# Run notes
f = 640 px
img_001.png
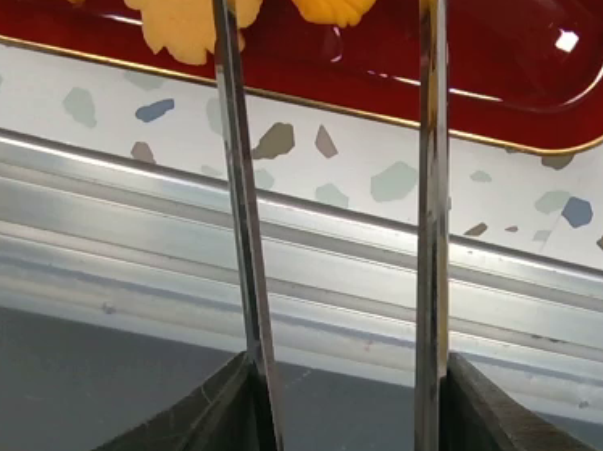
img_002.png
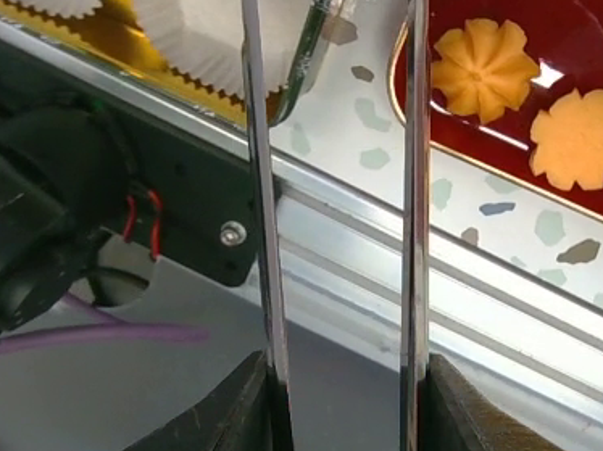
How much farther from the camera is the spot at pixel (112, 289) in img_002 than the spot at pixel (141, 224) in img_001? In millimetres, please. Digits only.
105

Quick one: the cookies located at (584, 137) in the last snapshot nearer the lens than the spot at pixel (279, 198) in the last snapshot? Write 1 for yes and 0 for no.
1

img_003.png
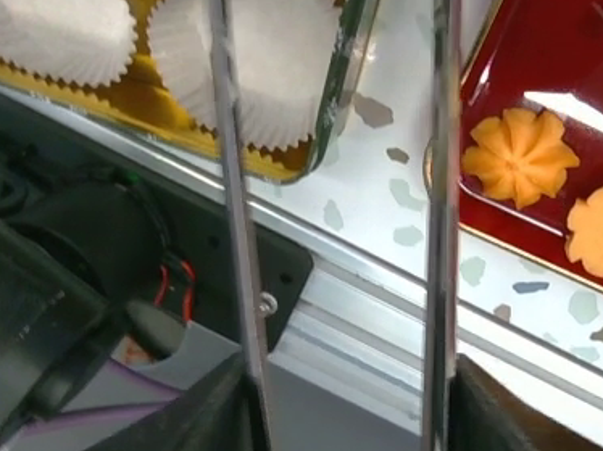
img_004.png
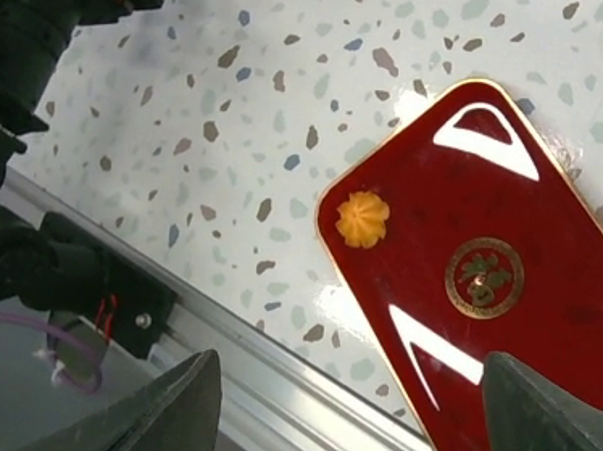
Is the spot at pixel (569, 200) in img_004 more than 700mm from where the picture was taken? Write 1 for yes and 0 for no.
0

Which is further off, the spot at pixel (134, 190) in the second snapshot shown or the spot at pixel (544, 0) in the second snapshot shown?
spot at pixel (134, 190) in the second snapshot shown

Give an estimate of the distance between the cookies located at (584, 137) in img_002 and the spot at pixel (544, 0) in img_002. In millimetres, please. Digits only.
56

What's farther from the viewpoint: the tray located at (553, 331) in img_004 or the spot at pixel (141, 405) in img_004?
tray located at (553, 331) in img_004

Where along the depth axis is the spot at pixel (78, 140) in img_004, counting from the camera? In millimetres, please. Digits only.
685

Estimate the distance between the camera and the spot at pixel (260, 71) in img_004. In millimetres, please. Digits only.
562

